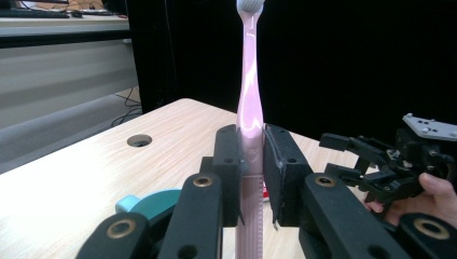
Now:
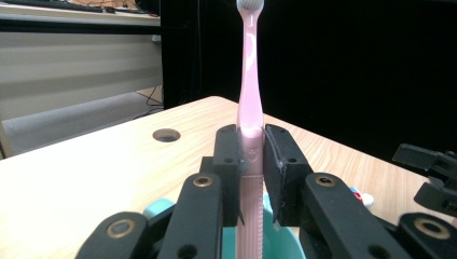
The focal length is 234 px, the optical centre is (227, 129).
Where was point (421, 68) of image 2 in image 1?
[371, 56]
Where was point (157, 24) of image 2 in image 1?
[126, 27]
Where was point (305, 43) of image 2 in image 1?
[270, 38]
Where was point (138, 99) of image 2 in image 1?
[116, 101]
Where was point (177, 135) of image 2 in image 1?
[149, 139]
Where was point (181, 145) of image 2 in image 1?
[152, 148]
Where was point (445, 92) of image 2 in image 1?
[391, 76]
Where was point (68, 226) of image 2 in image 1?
[59, 226]
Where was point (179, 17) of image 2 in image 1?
[147, 19]
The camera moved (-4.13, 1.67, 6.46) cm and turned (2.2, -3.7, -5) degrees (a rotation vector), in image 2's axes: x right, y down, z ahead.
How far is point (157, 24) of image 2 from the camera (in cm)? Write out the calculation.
Match in image 1: (126, 27)
Lens distortion: small
Without the rotation = (126, 27) rotated by (-2.2, 3.7, 5) degrees = (153, 32)
Shift in y = 32 - 24 = 8 px, too small to triangulate
Estimated depth ≈ 112.8 cm
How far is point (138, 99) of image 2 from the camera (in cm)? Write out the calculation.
Match in image 1: (116, 101)
Lens distortion: small
Without the rotation = (116, 101) rotated by (-2.2, 3.7, 5) degrees = (137, 102)
Shift in y = 102 - 99 = 3 px, too small to triangulate
Estimated depth ≈ 194.8 cm
